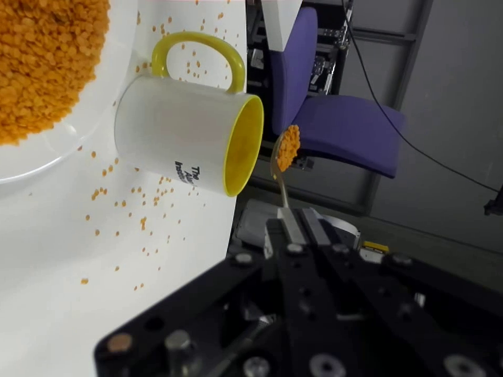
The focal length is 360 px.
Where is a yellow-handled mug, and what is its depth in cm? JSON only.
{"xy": [187, 124], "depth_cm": 25.4}
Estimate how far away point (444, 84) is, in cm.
252.6
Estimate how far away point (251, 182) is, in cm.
278.5
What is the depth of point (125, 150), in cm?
28.4
